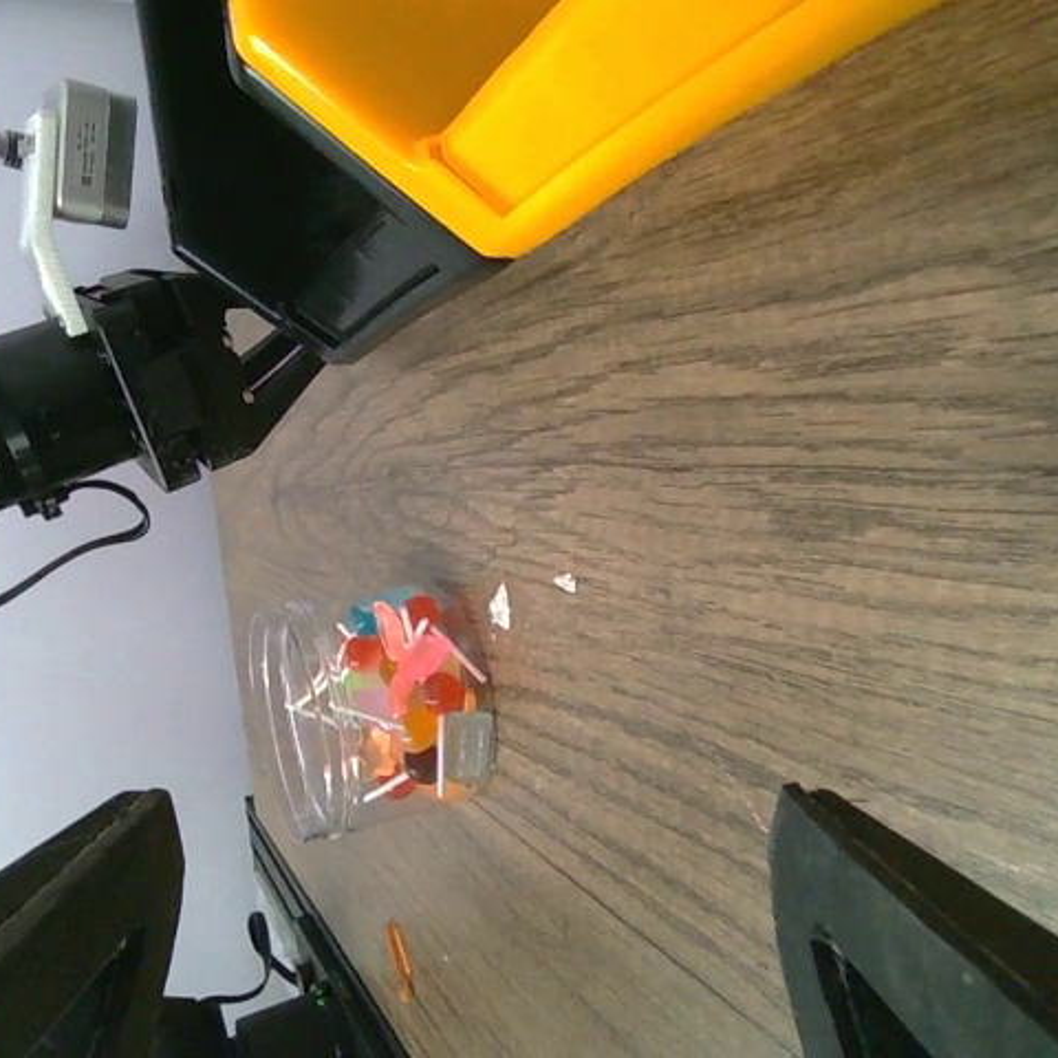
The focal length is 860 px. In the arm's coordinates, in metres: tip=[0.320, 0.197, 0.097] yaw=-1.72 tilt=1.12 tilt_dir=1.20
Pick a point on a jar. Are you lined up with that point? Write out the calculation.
Jar: pixel (369, 684)
Going straight down, the gripper lands at: (980, 695)
Gap right in the picture ≈ -0.189 m
Gap up in the picture ≈ -0.067 m
Picture right, in the arm's axes = (cos(yaw), sin(yaw)) = (cos(-1.72), sin(-1.72)) = (-0.149, -0.989)
Picture up, in the arm's axes = (-sin(yaw), cos(yaw)) = (0.989, -0.149)
Move = gap right × picture right + gap up × picture up = -0.189 × (-0.149, -0.989) + (-0.067) × (0.989, -0.149) = (-0.038, 0.197) m
Target = tip + move = (0.320, 0.197) + (-0.038, 0.197) = (0.282, 0.394) m
Length of the move = √((-0.038)² + 0.197²) = 0.201 m
Lined up (within 0.02 m)? 0.201 ≥ 0.02, so no
